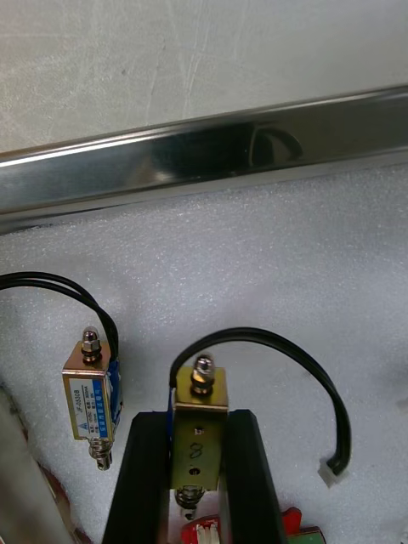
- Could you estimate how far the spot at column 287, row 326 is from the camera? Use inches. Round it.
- 4 in.
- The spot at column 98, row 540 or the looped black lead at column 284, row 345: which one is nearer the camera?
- The looped black lead at column 284, row 345.
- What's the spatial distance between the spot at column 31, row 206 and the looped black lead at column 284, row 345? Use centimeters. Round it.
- 9 cm.
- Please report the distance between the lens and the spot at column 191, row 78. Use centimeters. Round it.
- 9 cm.
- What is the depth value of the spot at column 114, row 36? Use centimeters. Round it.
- 9 cm.
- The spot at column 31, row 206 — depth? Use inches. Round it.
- 3 in.
